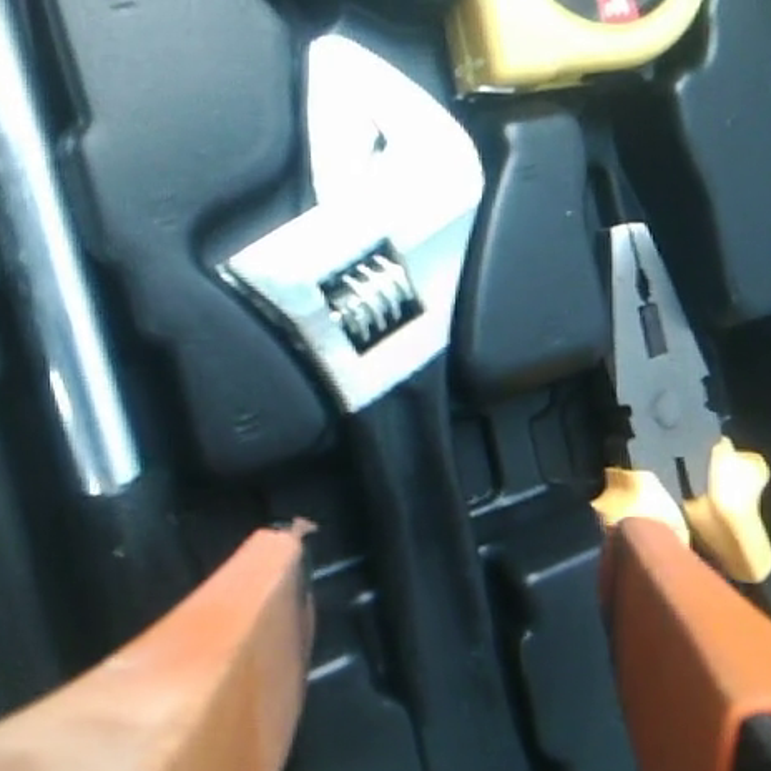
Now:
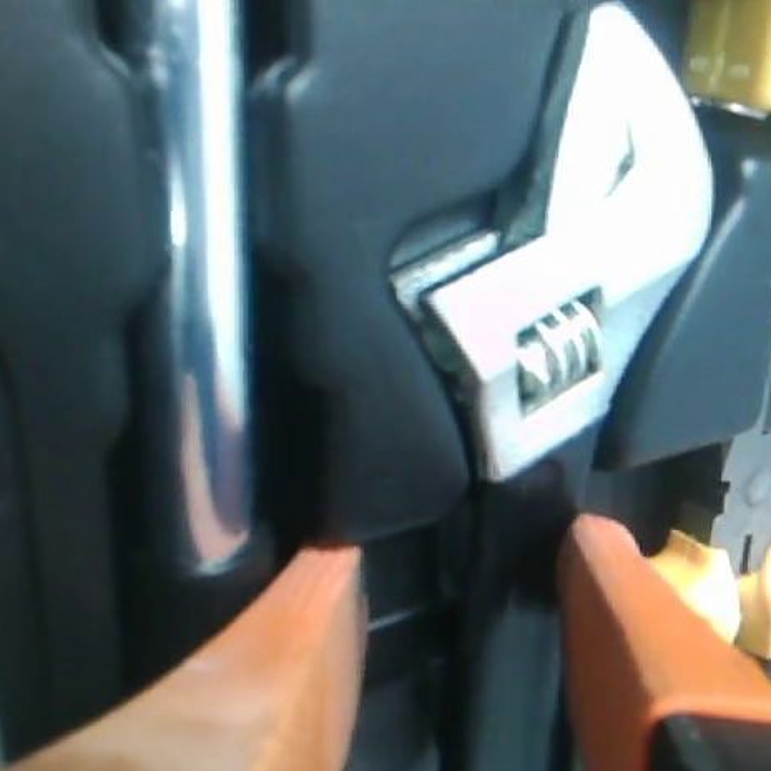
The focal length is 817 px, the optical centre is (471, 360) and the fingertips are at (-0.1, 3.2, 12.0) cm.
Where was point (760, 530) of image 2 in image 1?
[691, 452]
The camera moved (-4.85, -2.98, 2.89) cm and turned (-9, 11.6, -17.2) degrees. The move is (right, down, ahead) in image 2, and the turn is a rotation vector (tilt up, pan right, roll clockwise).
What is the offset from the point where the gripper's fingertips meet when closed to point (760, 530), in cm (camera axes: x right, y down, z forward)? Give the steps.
Match in image 1: (691, 452)
Lens distortion: small
Corrected for the turn = (691, 452) rotated by (9, -11.6, 17.2) degrees = (505, 358)
Shift in x = 505 - 760 = -255 px
Pixels from centre = 505 - 471 = 34 px
Depth = (focal length · move right - pixels from centre · move ahead) / shift = (817 · (-4.85) - 34 · 2.89) / (-255) = (-3962.45 - 98.26) / (-255) = -4060.71 / (-255) = 15.9 cm
Right of the camera = (x - centre x) · depth / focal length = (760 - 471) · 15.9 / 817 = 5.6 cm
Down from the camera = (y - centre y) · depth / focal length = (530 - 360) · 15.9 / 817 = 3.3 cm
From the fingertips = (right, down, depth) - fingertips = (5.6, 3.3, 15.9) - (-0.1, 3.2, 12.0) = (5.7, 0.1, 3.9) cm
Between the fingers? no
